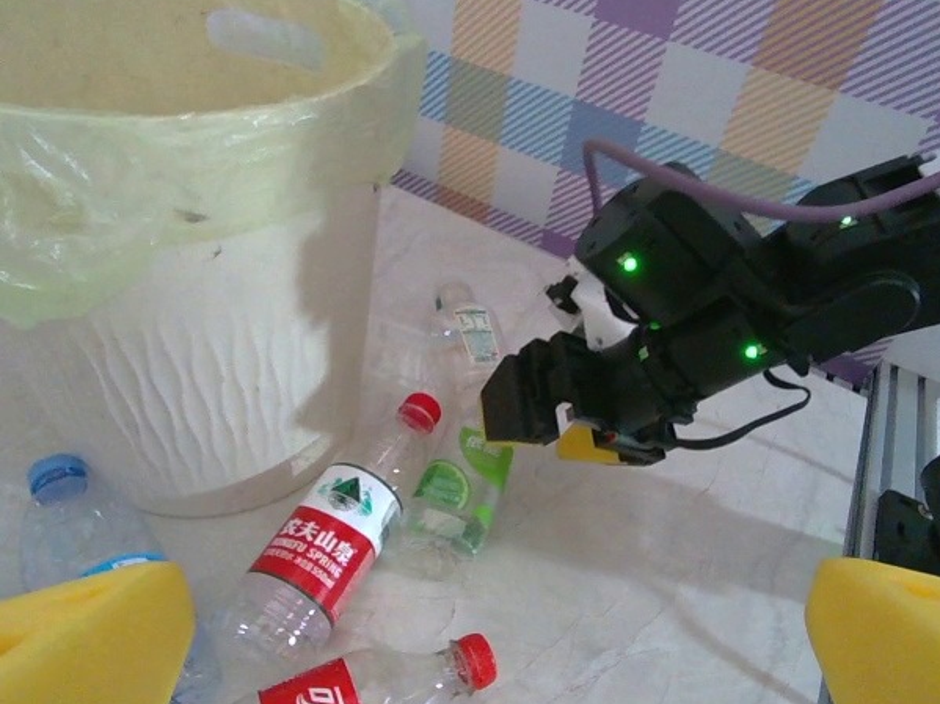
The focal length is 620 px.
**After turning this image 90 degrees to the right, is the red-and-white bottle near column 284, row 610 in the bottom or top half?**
top

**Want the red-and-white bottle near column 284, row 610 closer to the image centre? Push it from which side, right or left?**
left

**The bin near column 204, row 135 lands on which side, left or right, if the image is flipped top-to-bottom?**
left

